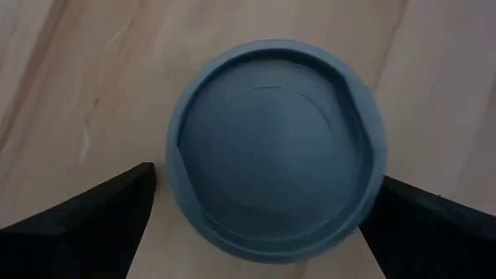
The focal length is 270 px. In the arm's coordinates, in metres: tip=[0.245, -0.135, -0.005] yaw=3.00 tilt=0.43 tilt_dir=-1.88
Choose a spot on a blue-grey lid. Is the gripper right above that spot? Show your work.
Blue-grey lid: at (276, 149)
Spot straight below the gripper: (254, 177)
Offset right in the picture ~ 0.004 m
Offset up in the picture ~ 0.011 m
Picture right, in the arm's axes = (cos(yaw), sin(yaw)) = (cos(3.00), sin(3.00)) = (-0.990, 0.141)
Picture up, in the arm's axes = (-sin(yaw), cos(yaw)) = (-0.141, -0.990)
Move = offset right * picture right + offset up * picture up = 0.004 * (-0.990, 0.141) + 0.011 * (-0.141, -0.990) = (-0.006, -0.010) m
Target = tip + move = (0.245, -0.135) + (-0.006, -0.010) = (0.239, -0.145) m
Distance to move = sqrt((-0.006)**2 + (-0.010)**2) = 0.012 m
Lined up (within 0.02 m)? 0.012 < 0.02, so yes
